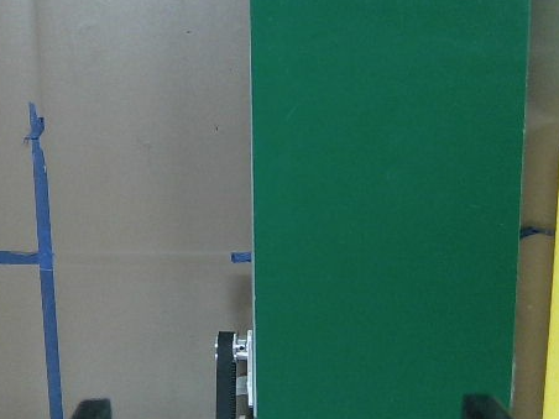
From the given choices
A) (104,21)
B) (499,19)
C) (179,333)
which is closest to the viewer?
(499,19)

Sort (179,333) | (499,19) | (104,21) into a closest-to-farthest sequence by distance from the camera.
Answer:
(499,19), (104,21), (179,333)

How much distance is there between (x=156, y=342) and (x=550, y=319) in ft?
0.890

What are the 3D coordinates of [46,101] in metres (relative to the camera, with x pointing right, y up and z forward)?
(-0.166, 0.077, 0.398)

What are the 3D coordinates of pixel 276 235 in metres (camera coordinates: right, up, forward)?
(-0.002, -0.015, 0.329)

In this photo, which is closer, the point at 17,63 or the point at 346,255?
the point at 346,255

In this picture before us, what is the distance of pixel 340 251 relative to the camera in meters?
0.330

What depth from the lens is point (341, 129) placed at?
1.046ft

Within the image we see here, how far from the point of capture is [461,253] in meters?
0.328

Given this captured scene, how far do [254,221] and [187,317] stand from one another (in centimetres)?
12.7

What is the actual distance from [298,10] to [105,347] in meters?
0.279

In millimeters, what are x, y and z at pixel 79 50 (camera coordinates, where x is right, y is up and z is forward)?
(-140, 112, 391)

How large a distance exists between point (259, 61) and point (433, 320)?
0.178 meters

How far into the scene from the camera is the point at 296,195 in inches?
12.80

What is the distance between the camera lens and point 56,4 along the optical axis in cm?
38.7

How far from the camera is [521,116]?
315 mm

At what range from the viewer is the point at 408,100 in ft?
1.035

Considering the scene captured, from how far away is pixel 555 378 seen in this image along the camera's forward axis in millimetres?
388

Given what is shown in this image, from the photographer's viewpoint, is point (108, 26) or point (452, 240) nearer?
point (452, 240)

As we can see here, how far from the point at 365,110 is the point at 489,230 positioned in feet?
0.315

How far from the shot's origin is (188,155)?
1.310 feet

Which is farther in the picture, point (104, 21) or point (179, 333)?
point (179, 333)

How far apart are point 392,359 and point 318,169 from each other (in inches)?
4.69
